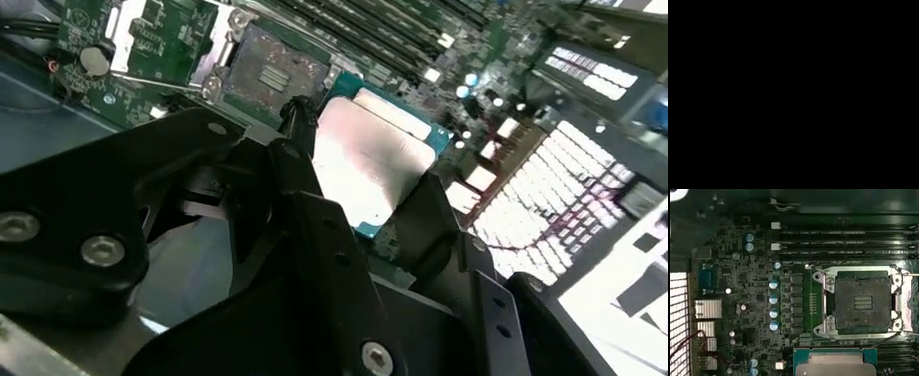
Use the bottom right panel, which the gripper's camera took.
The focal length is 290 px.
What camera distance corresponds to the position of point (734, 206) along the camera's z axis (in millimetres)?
252

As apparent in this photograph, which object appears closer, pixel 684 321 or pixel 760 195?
pixel 760 195

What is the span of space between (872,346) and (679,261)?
20.2 cm

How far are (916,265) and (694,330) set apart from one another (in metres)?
0.230

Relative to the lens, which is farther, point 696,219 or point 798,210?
point 798,210

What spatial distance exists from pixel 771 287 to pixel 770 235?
5.1 centimetres

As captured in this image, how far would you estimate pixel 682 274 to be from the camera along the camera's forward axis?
0.247m

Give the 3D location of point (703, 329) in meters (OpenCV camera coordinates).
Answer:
(-0.082, 0.042, 0.269)

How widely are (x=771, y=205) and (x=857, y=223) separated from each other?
9.2cm

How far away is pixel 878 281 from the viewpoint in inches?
11.52

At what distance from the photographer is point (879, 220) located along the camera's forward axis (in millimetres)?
290

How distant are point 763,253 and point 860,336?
0.431 feet

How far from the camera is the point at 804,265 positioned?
294mm

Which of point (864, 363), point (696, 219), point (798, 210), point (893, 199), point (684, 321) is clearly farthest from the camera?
point (798, 210)

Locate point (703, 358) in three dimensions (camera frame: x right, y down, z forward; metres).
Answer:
(-0.086, 0.072, 0.283)

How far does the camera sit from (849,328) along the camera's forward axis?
29.6 cm

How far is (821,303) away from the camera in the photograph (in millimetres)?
295

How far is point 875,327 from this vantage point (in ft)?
0.972

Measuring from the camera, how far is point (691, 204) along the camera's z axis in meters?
0.185

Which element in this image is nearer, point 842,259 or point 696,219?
point 696,219

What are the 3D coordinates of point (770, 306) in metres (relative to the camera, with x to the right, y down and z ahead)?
(-0.024, 0.024, 0.296)

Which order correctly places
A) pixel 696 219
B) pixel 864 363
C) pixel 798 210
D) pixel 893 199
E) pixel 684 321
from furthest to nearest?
1. pixel 798 210
2. pixel 684 321
3. pixel 893 199
4. pixel 696 219
5. pixel 864 363
